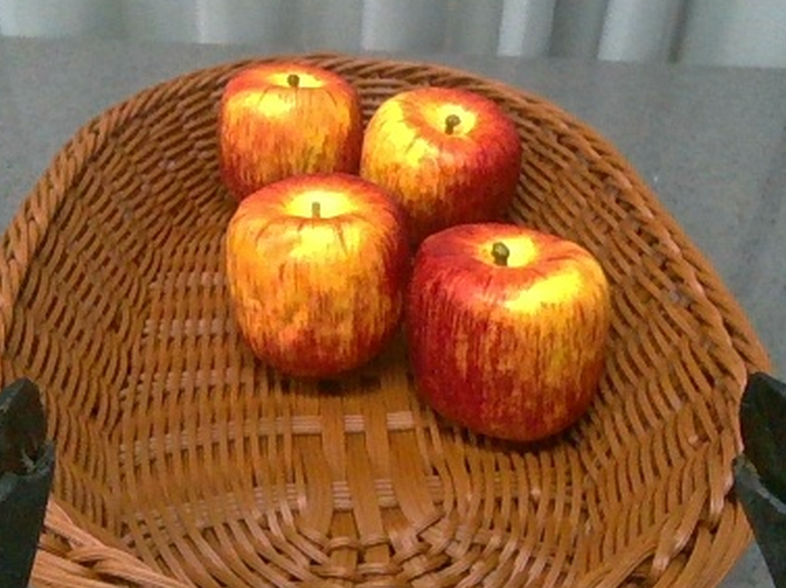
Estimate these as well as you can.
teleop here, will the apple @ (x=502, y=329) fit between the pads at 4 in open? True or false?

True.

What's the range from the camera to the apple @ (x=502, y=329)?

Somewhere near 25.1 cm.

